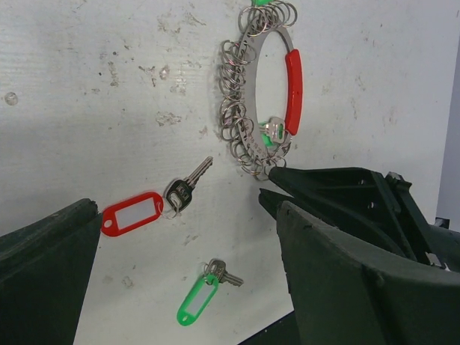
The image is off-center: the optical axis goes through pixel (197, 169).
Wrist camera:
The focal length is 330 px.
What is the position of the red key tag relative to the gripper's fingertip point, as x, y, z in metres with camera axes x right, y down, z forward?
(-0.042, 0.015, 0.078)
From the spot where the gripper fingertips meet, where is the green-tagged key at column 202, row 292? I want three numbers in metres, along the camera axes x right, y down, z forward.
(0.010, 0.090, 0.130)
